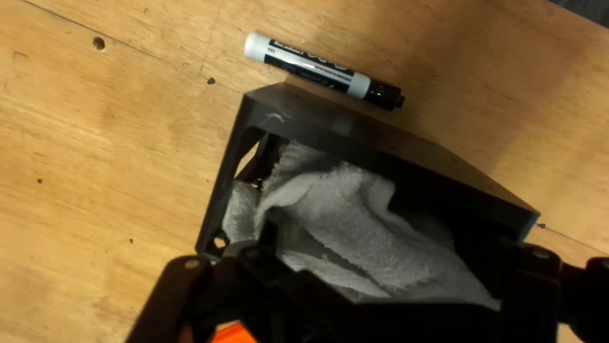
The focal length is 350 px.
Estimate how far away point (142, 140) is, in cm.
28.8
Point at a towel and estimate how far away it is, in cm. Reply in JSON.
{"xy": [387, 261], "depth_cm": 14.7}
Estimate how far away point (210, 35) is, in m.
0.261
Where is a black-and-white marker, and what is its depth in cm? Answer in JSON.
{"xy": [265, 50], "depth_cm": 24.4}
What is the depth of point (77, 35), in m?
0.267
